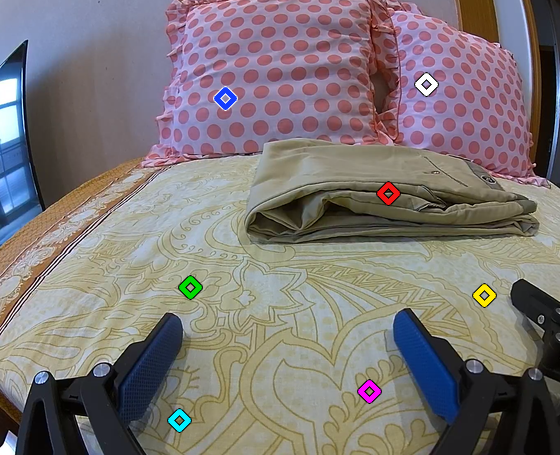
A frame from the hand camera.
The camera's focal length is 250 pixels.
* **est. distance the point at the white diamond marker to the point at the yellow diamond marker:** 0.471 m
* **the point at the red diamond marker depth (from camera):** 0.171 m
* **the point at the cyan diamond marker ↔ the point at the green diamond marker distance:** 0.080 m
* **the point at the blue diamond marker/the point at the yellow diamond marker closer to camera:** the point at the yellow diamond marker
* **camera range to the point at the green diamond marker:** 0.140 m
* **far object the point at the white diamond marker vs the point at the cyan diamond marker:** the point at the white diamond marker
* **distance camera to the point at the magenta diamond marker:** 0.080 m
